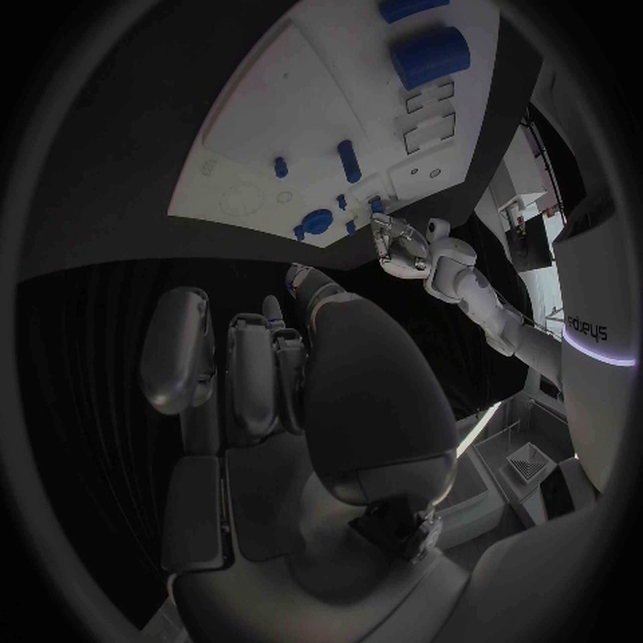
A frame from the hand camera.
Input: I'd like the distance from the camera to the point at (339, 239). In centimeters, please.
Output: 48.3 cm
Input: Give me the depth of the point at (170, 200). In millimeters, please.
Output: 160 mm
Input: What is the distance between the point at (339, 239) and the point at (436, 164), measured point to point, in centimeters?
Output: 30.1 cm
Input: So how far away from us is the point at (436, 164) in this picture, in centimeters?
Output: 21.2 cm
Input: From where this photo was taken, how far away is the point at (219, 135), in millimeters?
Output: 107 mm
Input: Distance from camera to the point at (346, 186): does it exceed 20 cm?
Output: yes
